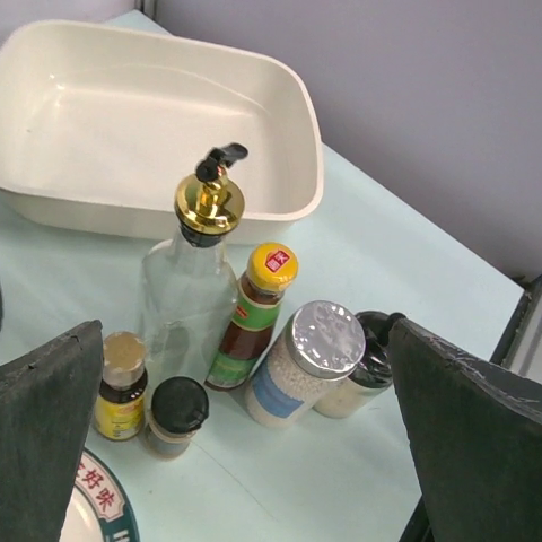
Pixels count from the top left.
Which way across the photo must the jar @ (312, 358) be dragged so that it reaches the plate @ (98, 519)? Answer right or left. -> left
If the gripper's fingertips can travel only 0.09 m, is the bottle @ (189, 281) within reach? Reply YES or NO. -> NO
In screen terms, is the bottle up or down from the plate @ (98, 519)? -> up
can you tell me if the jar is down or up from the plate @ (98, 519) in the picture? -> up
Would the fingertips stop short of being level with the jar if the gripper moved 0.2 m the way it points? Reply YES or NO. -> NO
